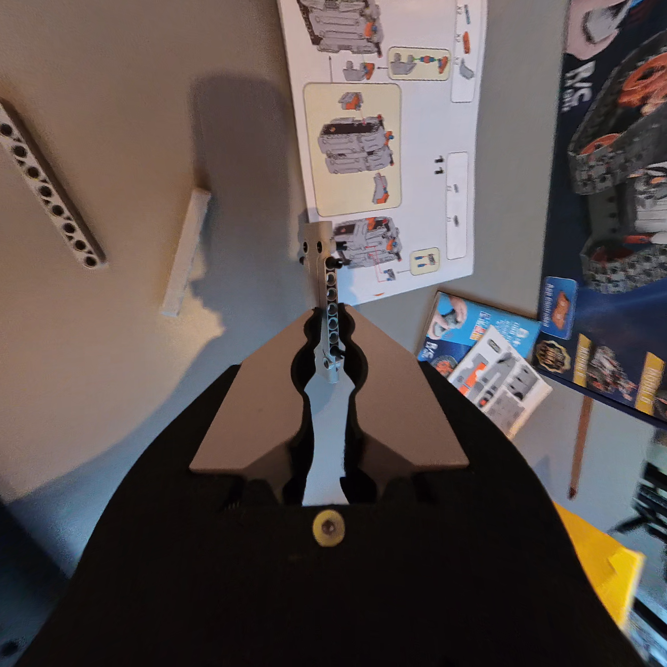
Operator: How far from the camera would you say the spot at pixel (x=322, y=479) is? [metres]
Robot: 0.236 meters
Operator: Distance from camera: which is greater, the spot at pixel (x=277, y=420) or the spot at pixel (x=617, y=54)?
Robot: The spot at pixel (x=617, y=54)
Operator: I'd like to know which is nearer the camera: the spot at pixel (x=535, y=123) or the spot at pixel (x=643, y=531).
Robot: The spot at pixel (x=535, y=123)
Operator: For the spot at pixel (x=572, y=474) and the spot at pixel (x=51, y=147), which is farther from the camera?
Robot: The spot at pixel (x=572, y=474)
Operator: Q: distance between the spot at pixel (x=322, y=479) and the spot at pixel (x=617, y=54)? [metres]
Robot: 0.350 meters
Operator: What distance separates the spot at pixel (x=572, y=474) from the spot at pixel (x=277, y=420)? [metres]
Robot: 0.490 meters
